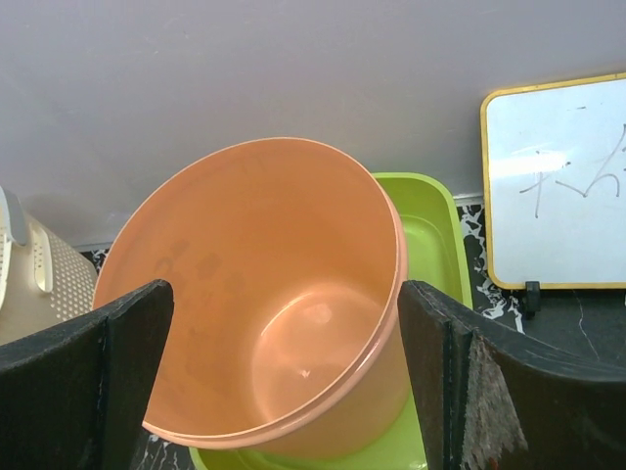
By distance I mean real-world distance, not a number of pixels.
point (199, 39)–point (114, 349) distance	40 cm
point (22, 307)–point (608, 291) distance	63 cm
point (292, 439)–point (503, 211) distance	33 cm
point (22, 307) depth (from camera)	46 cm
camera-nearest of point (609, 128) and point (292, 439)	point (292, 439)
